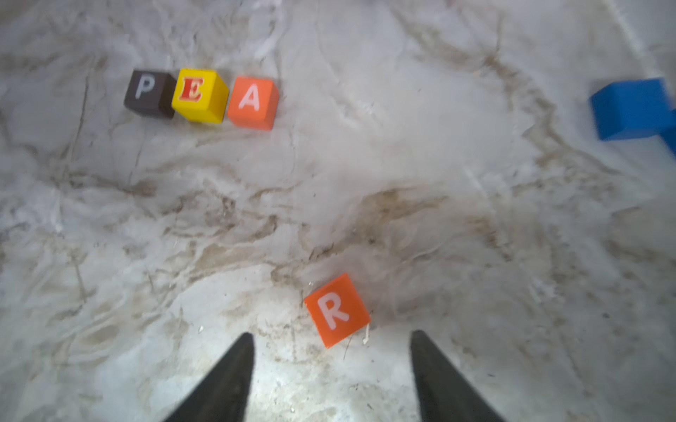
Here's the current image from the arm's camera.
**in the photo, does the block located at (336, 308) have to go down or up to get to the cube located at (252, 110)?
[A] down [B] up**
[B] up

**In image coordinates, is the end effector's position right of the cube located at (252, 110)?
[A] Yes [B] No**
[A] Yes

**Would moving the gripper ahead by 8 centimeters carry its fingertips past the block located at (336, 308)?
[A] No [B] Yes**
[B] Yes

